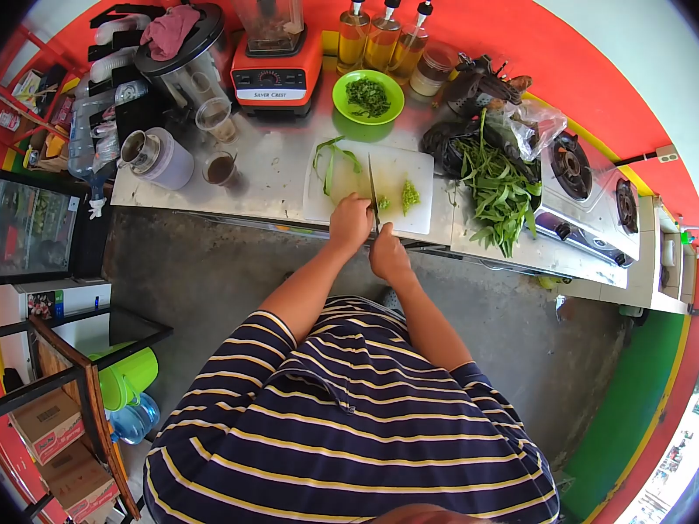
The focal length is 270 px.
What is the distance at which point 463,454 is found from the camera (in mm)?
198

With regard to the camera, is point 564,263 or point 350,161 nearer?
point 350,161

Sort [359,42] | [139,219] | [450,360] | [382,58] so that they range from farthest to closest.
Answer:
[139,219], [382,58], [359,42], [450,360]

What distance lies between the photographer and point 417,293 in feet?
1.522

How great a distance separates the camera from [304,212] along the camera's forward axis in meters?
0.605

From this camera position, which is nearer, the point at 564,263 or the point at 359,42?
the point at 359,42

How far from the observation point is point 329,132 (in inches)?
24.94

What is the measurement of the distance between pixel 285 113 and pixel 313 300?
492 millimetres

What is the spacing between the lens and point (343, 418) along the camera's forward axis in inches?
9.09

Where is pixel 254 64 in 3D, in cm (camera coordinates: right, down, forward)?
(-20.6, -42.9, 43.6)

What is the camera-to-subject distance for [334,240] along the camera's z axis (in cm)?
50.6

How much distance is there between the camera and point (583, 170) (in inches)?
21.40

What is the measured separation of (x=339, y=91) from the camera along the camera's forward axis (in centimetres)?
55.8

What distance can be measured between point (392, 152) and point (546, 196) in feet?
1.385

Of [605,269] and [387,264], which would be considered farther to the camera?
[605,269]

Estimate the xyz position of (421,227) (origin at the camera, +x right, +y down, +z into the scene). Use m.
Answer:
(0.172, -0.081, 0.621)

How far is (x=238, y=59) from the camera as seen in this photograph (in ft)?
1.406

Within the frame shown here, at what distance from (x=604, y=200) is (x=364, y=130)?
80.6cm

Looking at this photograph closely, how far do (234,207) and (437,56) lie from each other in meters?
0.662

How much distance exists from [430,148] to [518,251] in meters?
0.376

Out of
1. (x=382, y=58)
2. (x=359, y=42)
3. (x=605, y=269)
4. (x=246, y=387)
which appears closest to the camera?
(x=246, y=387)

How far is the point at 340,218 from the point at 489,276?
127.7 cm

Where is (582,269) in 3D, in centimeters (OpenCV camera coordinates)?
(80.0, 2.1, 66.2)
